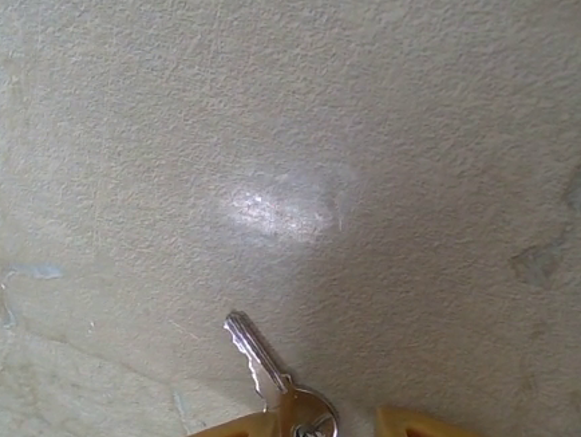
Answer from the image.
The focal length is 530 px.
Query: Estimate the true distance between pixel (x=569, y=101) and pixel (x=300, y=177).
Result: about 1.5 inches
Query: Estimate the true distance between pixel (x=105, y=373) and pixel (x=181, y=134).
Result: about 2.4 inches
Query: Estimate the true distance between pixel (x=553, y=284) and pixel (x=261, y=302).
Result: about 1.9 inches
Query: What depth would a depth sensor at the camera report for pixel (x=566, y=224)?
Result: about 2.6 inches
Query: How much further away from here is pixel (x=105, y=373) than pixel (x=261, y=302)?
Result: about 1.0 inches
